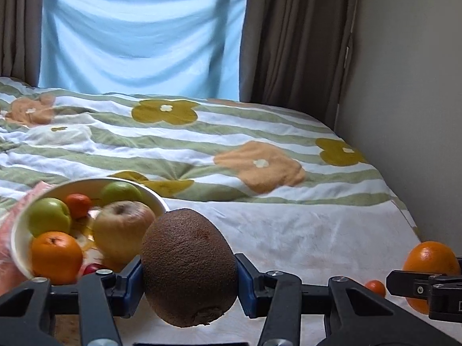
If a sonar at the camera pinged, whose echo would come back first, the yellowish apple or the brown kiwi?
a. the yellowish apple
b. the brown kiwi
b
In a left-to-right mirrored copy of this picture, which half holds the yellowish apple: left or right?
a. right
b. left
a
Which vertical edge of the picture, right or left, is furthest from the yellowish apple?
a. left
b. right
b
